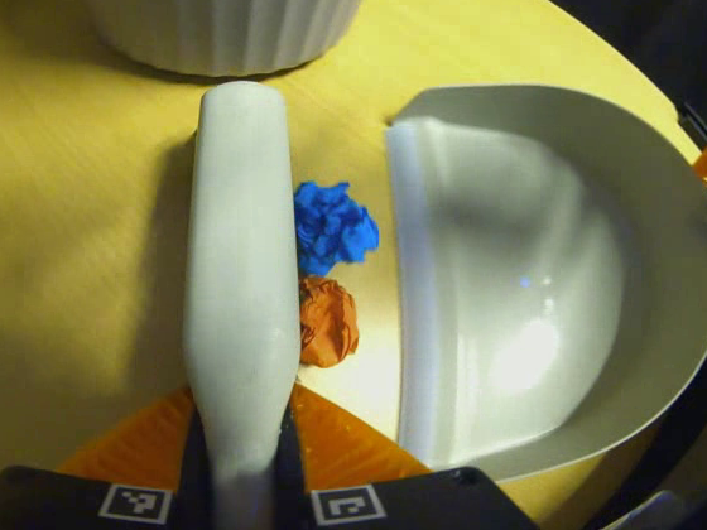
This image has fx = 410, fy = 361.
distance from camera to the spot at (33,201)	14.7 cm.
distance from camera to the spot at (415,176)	21.3 cm.
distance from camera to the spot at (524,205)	22.8 cm.
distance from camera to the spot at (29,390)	12.9 cm.
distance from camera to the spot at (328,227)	15.9 cm.
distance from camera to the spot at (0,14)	15.5 cm.
